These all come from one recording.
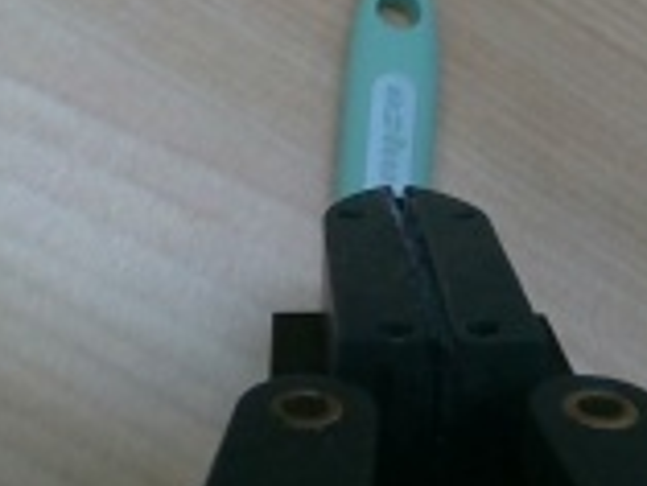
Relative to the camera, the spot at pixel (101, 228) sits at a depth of 0.138 meters.
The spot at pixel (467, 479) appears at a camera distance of 0.079 meters.
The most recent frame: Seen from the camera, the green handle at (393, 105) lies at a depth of 0.143 meters.
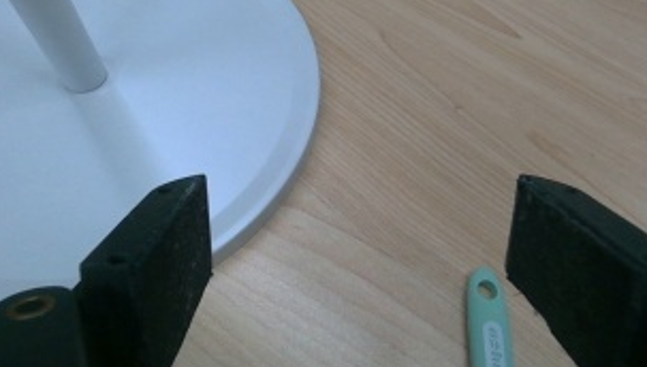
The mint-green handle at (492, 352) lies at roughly 0.164 meters from the camera.
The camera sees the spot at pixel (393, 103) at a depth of 0.221 meters.
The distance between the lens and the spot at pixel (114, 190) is 0.182 meters.
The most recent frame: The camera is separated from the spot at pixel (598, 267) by 0.075 meters.
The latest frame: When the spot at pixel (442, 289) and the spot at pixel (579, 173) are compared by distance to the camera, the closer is the spot at pixel (442, 289).
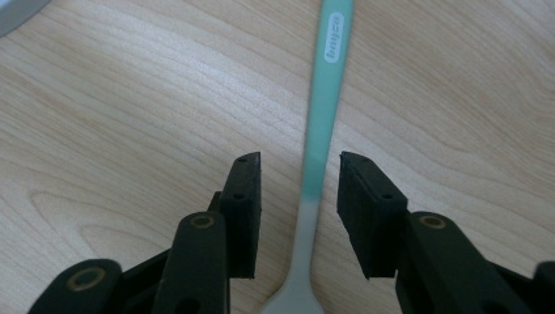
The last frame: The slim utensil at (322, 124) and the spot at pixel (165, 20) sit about 0.091 meters from each other.
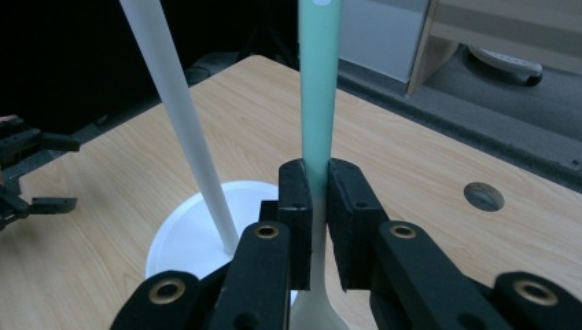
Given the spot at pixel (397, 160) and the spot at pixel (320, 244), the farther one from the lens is the spot at pixel (397, 160).
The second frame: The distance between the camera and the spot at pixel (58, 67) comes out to 0.189 meters.
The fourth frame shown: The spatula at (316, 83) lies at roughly 0.083 meters from the camera.
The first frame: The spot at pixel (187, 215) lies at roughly 0.140 meters from the camera.
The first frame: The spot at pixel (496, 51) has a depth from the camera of 0.153 meters.
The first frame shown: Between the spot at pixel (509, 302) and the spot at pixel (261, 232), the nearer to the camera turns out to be the spot at pixel (509, 302).
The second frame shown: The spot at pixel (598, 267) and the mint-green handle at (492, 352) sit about 0.102 meters from each other.
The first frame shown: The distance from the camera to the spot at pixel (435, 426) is 0.080 meters.
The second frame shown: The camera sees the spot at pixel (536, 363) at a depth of 0.170 meters.
